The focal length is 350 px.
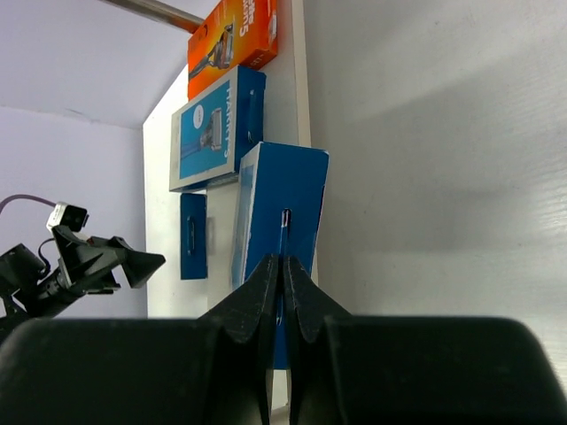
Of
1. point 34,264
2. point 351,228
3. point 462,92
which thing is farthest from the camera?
point 34,264

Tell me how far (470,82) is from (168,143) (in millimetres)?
665

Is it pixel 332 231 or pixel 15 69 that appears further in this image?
pixel 15 69

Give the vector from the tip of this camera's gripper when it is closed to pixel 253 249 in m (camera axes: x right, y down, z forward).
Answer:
(-0.011, 0.000, 0.021)

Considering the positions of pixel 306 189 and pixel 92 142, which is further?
pixel 92 142

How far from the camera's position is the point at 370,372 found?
0.099ft

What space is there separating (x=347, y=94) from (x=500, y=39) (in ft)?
0.468

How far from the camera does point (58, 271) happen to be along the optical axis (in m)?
0.525

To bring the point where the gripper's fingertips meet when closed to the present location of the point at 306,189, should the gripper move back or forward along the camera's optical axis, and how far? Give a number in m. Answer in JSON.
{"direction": "forward", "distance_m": 0.024}

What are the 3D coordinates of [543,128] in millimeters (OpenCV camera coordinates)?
(166, -52, 219)

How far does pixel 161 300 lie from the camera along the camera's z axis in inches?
30.62

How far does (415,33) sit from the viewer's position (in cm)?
29.7

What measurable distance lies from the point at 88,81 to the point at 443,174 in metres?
0.789

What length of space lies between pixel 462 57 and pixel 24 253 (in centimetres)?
61.9

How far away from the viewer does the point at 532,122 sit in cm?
22.4

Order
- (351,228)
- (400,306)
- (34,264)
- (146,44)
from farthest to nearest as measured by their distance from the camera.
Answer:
1. (146,44)
2. (34,264)
3. (351,228)
4. (400,306)

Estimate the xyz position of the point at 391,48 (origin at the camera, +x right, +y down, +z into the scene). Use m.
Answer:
(0.100, -0.149, 0.316)

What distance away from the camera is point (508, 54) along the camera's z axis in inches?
9.37

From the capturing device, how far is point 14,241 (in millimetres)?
779

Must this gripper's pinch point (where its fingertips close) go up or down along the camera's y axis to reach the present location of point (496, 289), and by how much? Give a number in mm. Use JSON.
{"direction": "down", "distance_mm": 35}

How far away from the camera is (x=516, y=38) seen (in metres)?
0.234

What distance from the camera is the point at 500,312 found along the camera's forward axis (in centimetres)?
23.4

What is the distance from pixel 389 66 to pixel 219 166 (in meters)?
0.190

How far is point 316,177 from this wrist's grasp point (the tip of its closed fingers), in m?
0.048

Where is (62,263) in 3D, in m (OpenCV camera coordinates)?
(-0.301, 0.072, 0.475)

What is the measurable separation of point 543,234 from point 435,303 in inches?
3.58

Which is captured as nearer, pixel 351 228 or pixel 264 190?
pixel 264 190
